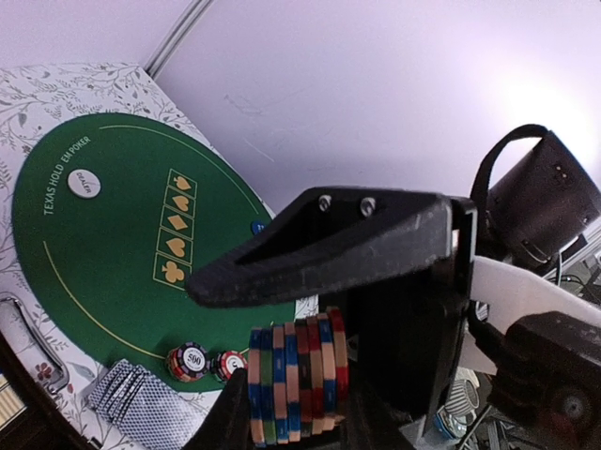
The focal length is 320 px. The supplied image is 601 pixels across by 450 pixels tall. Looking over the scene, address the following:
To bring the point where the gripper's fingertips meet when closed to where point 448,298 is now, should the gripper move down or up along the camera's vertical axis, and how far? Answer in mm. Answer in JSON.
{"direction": "up", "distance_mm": 24}

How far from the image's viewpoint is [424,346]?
0.11 meters

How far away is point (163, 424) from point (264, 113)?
612 mm

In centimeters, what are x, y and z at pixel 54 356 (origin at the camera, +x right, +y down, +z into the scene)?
(-22.1, 12.4, 21.5)

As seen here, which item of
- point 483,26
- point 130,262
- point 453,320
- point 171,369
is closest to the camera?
point 453,320

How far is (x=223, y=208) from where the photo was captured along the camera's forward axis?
56.2 cm

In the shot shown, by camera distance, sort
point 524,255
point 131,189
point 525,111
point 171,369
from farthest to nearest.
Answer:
point 525,111, point 131,189, point 171,369, point 524,255

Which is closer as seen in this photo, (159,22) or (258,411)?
(258,411)

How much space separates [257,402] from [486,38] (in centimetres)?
70.1

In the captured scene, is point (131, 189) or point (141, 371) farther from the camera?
point (131, 189)

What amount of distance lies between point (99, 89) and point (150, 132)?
13.8 centimetres

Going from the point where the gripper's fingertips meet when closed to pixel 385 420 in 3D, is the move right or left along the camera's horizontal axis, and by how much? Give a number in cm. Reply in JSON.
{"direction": "right", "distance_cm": 2.0}

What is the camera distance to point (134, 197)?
1.362 feet

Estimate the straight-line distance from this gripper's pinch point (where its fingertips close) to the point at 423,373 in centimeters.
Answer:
5.1

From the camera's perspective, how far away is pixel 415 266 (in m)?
0.09

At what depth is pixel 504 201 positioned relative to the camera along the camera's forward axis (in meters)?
0.15

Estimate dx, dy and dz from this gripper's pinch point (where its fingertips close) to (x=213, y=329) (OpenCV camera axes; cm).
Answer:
(-10.9, 8.8, 29.4)

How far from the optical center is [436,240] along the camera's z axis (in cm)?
9.5

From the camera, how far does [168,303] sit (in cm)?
36.1

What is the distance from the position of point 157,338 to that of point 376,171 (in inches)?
20.72

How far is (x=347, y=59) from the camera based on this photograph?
1.924ft

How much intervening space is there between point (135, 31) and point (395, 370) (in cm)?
73.0

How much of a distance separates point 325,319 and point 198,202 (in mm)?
460

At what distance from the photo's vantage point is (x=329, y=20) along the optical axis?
563mm

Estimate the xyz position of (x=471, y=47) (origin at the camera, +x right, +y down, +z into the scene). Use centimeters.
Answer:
(34.5, -34.5, 50.7)

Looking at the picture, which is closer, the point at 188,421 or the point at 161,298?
the point at 188,421

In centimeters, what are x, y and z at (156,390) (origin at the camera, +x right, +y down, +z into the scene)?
(-13.3, 15.9, 25.2)
